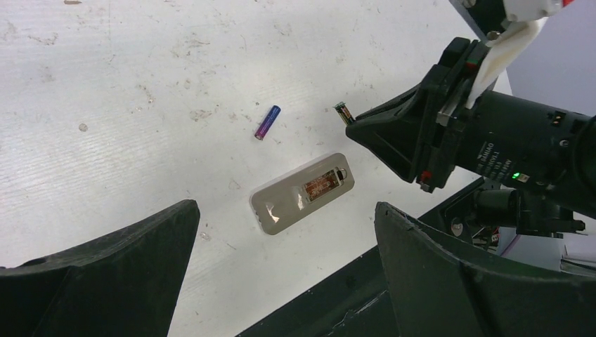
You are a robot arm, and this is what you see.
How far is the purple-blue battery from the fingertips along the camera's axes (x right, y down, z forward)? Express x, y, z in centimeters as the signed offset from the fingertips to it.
[-2.4, -7.6, 18.9]

